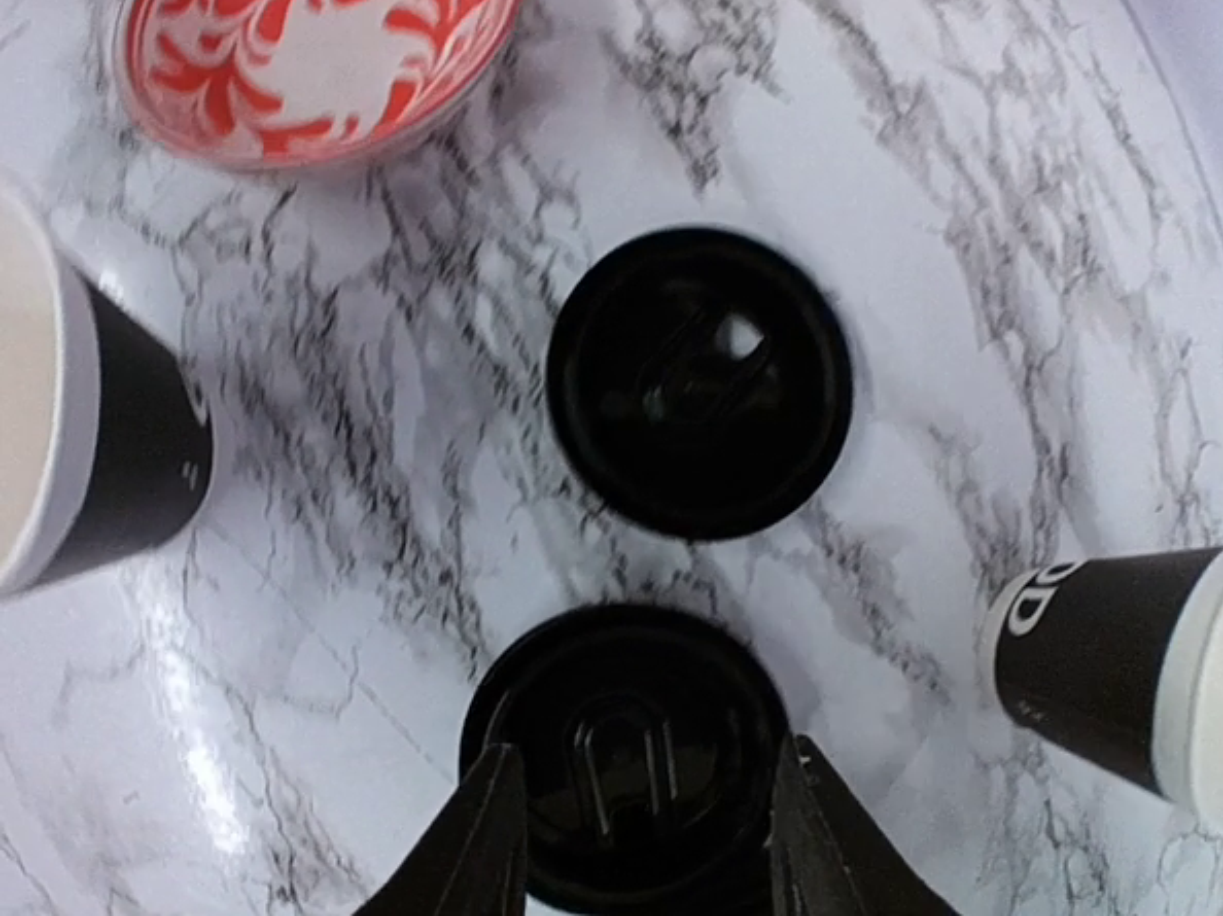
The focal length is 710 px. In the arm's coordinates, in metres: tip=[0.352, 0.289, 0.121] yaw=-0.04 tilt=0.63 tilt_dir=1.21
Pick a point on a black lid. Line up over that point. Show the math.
Black lid: pixel (696, 379)
Going straight down, the gripper lands at: (569, 658)
Gap right in the picture ≈ 0.039 m
Gap up in the picture ≈ 0.079 m
Picture right, in the arm's axes = (cos(yaw), sin(yaw)) = (cos(-0.04), sin(-0.04)) = (0.999, -0.040)
Picture up, in the arm's axes = (-sin(yaw), cos(yaw)) = (0.040, 0.999)
Move = gap right × picture right + gap up × picture up = 0.039 × (0.999, -0.040) + 0.079 × (0.040, 0.999) = (0.042, 0.077) m
New position = tip + move = (0.352, 0.289) + (0.042, 0.077) = (0.394, 0.366) m
Distance to move = √(0.042² + 0.077²) = 0.088 m
Already lined up (within 0.02 m)? 0.088 ≥ 0.02, so no
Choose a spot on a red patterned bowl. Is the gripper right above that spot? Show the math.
Red patterned bowl: pixel (276, 46)
Going straight down, the gripper lands at: (569, 658)
Gap right in the picture ≈ -0.100 m
Gap up in the picture ≈ 0.185 m
Picture right, in the arm's axes = (cos(yaw), sin(yaw)) = (cos(-0.04), sin(-0.04)) = (0.999, -0.040)
Picture up, in the arm's axes = (-sin(yaw), cos(yaw)) = (0.040, 0.999)
Move = gap right × picture right + gap up × picture up = -0.100 × (0.999, -0.040) + 0.185 × (0.040, 0.999) = (-0.092, 0.189) m
New position = tip + move = (0.352, 0.289) + (-0.092, 0.189) = (0.260, 0.478) m
Distance to move = √((-0.092)² + 0.189²) = 0.210 m
Lined up (within 0.02 m)? 0.210 ≥ 0.02, so no
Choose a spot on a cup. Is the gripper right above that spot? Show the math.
Cup: pixel (1168, 663)
Going straight down, the gripper lands at: (569, 658)
Gap right in the picture ≈ 0.143 m
Gap up in the picture ≈ -0.006 m
Picture right, in the arm's axes = (cos(yaw), sin(yaw)) = (cos(-0.04), sin(-0.04)) = (0.999, -0.040)
Picture up, in the arm's axes = (-sin(yaw), cos(yaw)) = (0.040, 0.999)
Move = gap right × picture right + gap up × picture up = 0.143 × (0.999, -0.040) + (-0.006) × (0.040, 0.999) = (0.143, -0.012) m
New position = tip + move = (0.352, 0.289) + (0.143, -0.012) = (0.495, 0.277) m
Distance to move = √(0.143² + (-0.012)²) = 0.144 m
Lined up (within 0.02 m)? 0.144 ≥ 0.02, so no
